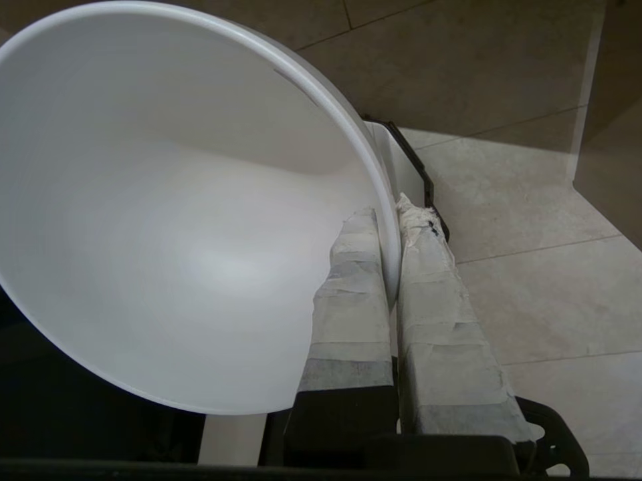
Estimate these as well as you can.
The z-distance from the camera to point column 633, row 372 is 111.9 cm.
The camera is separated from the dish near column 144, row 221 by 17.3 cm.
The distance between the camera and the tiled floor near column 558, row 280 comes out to 111.2 cm.
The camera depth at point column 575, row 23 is 93.4 cm.
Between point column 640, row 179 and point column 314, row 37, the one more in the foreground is point column 640, row 179.
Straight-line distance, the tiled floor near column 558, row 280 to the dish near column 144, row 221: 118.2 cm.
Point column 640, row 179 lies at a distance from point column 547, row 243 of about 50.3 cm.
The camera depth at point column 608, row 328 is 110.7 cm.
